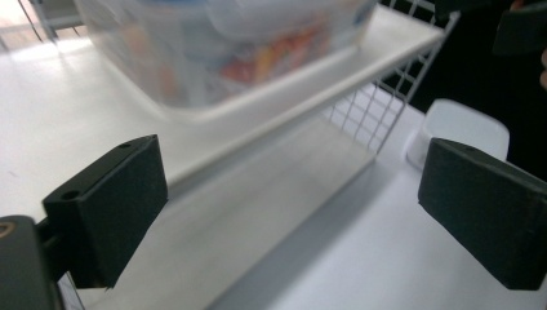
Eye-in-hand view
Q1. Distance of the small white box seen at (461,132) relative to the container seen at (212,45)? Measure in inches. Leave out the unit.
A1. 16.3

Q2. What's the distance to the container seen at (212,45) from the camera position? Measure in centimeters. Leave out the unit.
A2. 12.4

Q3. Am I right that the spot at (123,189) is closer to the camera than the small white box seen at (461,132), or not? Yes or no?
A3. Yes

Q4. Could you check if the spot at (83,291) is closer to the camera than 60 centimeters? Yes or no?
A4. Yes

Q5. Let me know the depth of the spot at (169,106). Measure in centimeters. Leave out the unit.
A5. 14.3

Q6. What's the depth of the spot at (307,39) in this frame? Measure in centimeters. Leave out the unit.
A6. 17.1

